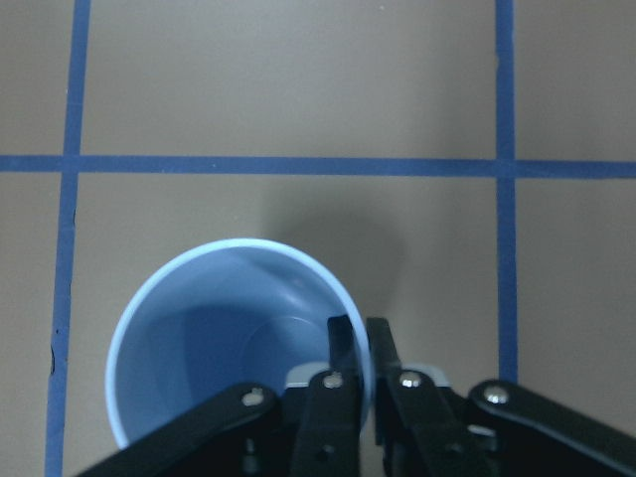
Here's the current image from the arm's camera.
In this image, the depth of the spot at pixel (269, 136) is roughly 0.255 m.
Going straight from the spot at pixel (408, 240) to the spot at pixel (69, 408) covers 0.205 m.
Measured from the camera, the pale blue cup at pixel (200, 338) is 0.188 m away.
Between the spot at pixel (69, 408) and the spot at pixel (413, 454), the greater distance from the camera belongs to the spot at pixel (69, 408).
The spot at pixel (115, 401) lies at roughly 0.140 m from the camera.
